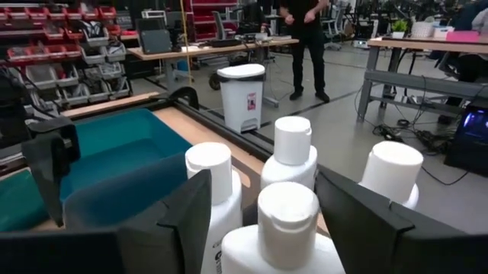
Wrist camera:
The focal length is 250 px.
How far must I translate sideways so my jaws align with the white bottle @ [207, 155]?
(A) right by 0.03 meters
(B) left by 0.03 meters
(B)

how far do I still have to push forward to be even with the white bottle @ [207, 155]
(A) 0.06 meters
(B) 0.04 meters
(C) 0.10 meters
(B)

